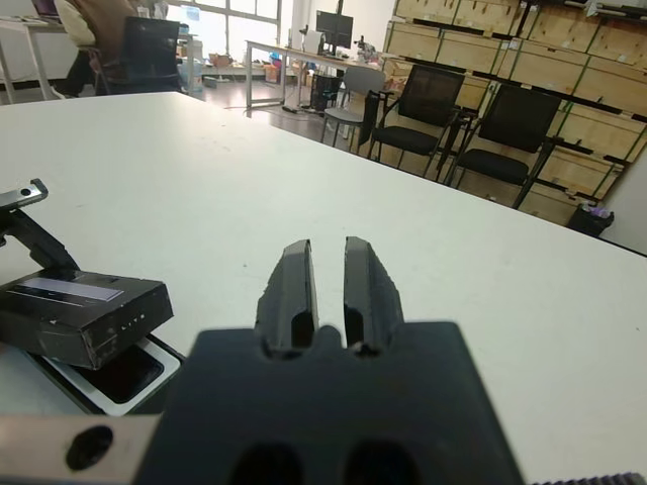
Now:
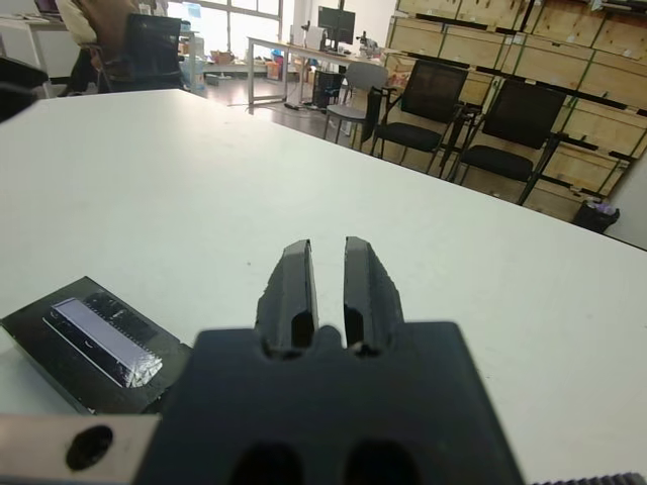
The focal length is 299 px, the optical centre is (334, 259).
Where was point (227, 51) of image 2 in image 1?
[226, 54]
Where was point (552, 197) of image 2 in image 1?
[547, 201]
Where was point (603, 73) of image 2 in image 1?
[597, 78]
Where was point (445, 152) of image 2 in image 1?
[442, 155]
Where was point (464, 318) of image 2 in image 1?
[461, 319]
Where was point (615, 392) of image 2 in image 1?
[608, 393]
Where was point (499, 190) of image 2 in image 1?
[495, 194]
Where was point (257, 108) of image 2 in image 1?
[255, 111]
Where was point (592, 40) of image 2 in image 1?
[587, 46]
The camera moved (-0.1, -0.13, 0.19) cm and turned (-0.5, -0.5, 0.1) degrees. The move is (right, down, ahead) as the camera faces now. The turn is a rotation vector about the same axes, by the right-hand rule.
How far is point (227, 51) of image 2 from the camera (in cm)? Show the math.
Match in image 1: (226, 54)
Lens distortion: small
Corrected for the turn = (226, 54) rotated by (0.5, 0.5, -0.1) degrees = (228, 51)
Shift in x = 228 − 227 = 1 px, too small to triangulate
Depth by eye ≈ 421.1 cm
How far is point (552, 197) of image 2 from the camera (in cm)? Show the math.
Match in image 1: (547, 201)
Lens distortion: small
Corrected for the turn = (547, 201) rotated by (0.5, 0.5, -0.1) degrees = (551, 198)
Shift in x = 551 − 552 = -1 px, too small to triangulate
Depth by eye ≈ 225.8 cm
